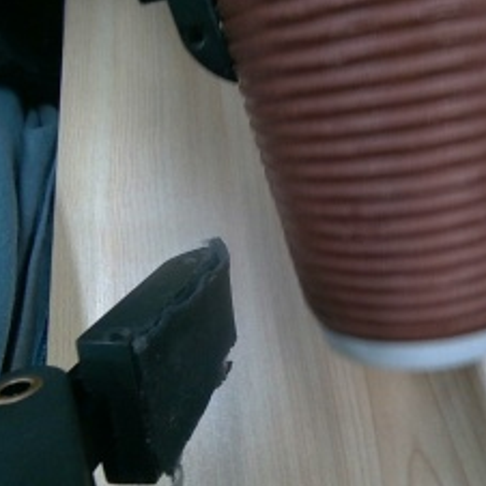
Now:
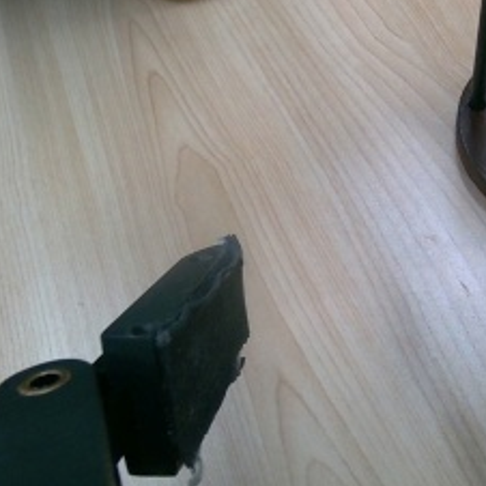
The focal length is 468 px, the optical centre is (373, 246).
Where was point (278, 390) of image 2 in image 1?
[410, 459]
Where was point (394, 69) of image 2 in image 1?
out of view
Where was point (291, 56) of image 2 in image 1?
hidden
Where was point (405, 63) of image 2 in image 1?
out of view
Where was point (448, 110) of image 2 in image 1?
out of view
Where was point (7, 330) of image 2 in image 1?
hidden
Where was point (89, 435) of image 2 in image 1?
on the gripper
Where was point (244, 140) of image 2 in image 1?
hidden
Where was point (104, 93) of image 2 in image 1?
hidden
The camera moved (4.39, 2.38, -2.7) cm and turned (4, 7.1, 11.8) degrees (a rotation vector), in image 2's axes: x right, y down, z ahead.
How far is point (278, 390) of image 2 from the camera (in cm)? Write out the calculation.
In image 1: (410, 459)
Lens distortion: small
With the camera's turn undone = (410, 459) rotated by (-4, -7.1, -11.8) degrees = (400, 491)
Parallax in x = 400 - 278 = 122 px
Pixels from centre = 400 - 373 = 27 px
Depth = (focal length × move right - pixels from centre × move ahead) / parallax = (468 × 4.39 - 27 × (-2.7)) / 122 = (2054.52 - (-72.9)) / 122 = 2127.42 / 122 = 17.4 cm
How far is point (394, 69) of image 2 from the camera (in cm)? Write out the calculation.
In image 1: out of view, so can't triangulate
Estimated depth ≈ 24.2 cm
